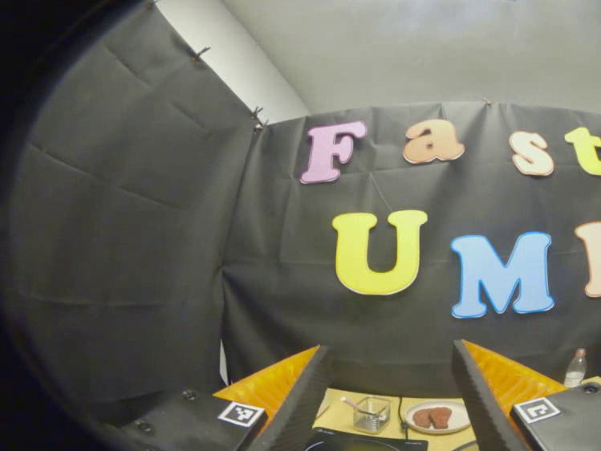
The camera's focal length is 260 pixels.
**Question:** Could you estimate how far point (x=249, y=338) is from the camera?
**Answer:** Approx. 40.8 inches.

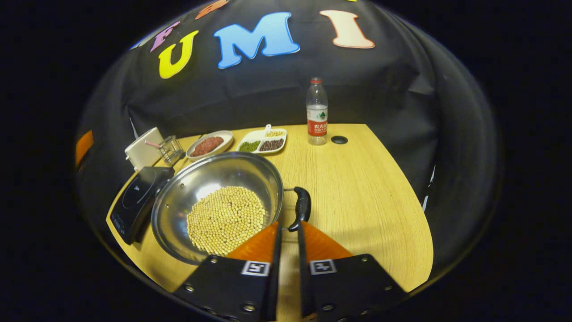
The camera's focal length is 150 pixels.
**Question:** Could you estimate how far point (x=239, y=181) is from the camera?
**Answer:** Approx. 11.7 inches.

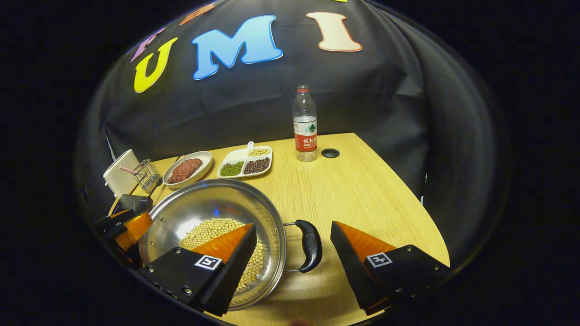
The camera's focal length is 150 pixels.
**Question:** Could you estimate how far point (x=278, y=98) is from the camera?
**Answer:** Approx. 17.9 inches.

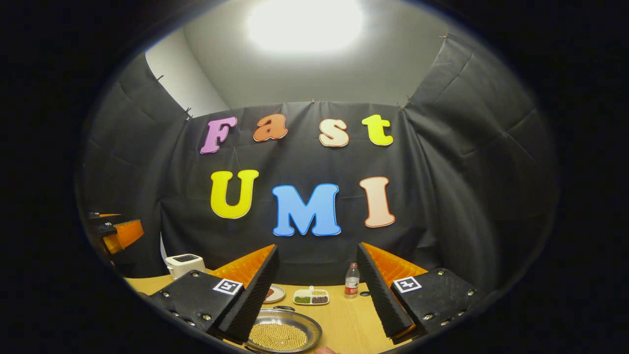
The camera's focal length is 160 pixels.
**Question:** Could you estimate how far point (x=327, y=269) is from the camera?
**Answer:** Approx. 27.4 inches.

